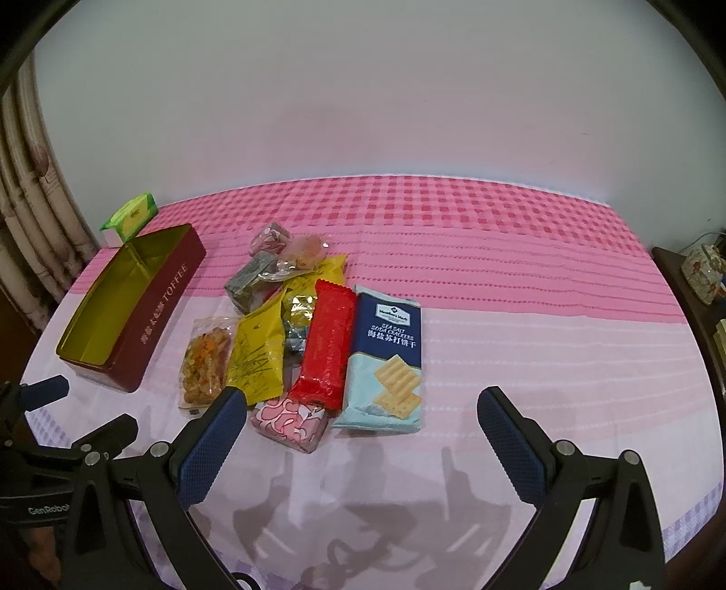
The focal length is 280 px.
Looking through the camera, pixel (424,340) is about 22.8 cm away.
The nearer to the camera, of pixel (384,271) and pixel (477,140), is pixel (384,271).
The photo places pixel (170,371) at a depth of 22.9 cm.
Of pixel (217,391) and pixel (480,277), the one nearer the lens is pixel (217,391).
From where the picture was taken, pixel (521,279) is about 26.1 cm away.
